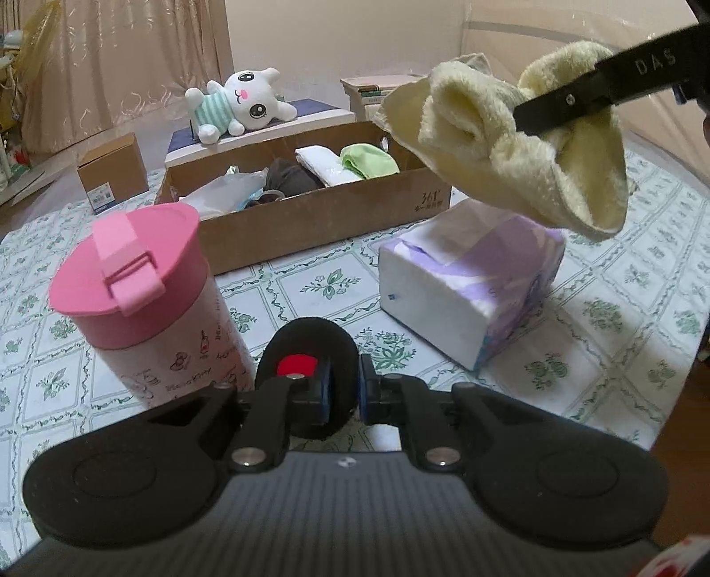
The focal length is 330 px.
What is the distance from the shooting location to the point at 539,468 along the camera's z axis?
5.0 centimetres

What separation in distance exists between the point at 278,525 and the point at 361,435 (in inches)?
6.35

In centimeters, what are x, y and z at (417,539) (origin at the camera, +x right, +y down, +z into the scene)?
(1.1, 4.0, 3.9)

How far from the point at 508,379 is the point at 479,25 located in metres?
1.878

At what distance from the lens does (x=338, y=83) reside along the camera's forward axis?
1.253 m

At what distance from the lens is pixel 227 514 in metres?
0.043

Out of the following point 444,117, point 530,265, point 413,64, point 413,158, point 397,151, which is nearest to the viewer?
point 444,117

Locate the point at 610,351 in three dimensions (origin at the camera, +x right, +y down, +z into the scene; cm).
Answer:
(22.5, 6.0, 21.0)

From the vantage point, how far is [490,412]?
0.247 feet

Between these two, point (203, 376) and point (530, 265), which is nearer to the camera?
point (203, 376)

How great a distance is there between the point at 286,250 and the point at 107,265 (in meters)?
0.230

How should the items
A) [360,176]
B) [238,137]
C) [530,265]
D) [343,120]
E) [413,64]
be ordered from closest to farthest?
1. [530,265]
2. [360,176]
3. [238,137]
4. [343,120]
5. [413,64]

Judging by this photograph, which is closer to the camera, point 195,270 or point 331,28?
point 195,270

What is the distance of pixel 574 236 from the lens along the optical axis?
0.332 meters

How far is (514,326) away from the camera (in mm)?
229

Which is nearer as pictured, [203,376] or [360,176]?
[203,376]

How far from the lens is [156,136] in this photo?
3.008 ft

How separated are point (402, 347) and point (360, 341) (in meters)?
0.032

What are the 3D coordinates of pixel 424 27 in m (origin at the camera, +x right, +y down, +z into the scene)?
(0.408, -1.313, 1.307)

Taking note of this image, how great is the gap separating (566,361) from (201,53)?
84.50 inches

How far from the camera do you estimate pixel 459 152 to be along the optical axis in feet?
0.541

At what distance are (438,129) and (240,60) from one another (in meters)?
1.353

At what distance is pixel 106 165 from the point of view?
17.98 inches
